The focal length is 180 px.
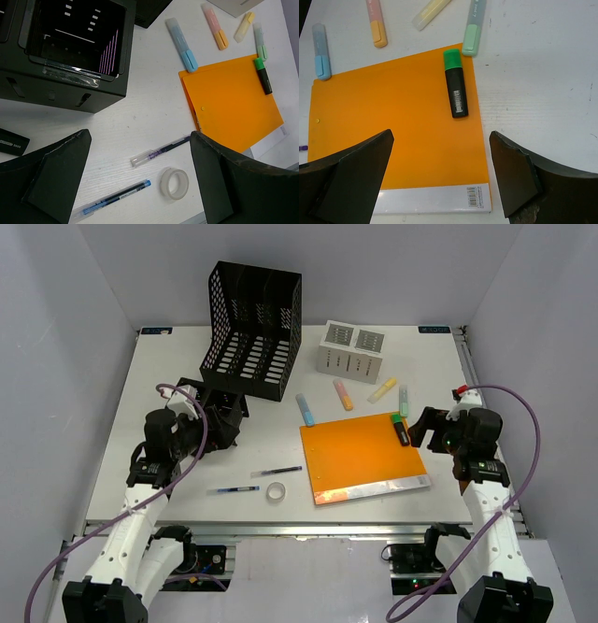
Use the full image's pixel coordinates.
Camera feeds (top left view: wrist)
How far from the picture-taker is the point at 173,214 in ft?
1.073

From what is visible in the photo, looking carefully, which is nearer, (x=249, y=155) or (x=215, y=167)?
(x=215, y=167)

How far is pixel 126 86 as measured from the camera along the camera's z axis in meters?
0.174

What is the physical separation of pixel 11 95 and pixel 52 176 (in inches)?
6.42

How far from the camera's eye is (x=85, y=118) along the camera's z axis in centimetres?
27.7

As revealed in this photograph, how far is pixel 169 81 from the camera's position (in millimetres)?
362

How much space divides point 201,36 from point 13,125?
405 mm

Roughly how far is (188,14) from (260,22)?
294 mm

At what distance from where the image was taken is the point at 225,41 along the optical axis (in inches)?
17.28

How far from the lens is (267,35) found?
57.0 centimetres

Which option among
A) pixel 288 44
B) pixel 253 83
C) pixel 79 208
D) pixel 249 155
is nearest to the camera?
pixel 79 208

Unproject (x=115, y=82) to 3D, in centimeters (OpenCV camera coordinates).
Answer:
(-2.8, -2.9, 16.9)

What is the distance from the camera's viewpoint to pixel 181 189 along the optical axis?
1.083ft

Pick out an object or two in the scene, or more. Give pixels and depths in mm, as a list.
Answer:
- small black box (11,142): 223 mm
- pens (161,150): 327 mm

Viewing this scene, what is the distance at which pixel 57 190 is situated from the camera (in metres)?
0.098

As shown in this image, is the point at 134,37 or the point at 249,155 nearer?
the point at 134,37

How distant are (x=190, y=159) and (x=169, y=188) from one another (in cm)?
7.3

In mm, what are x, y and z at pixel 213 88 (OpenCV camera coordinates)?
(152, -57, 412)
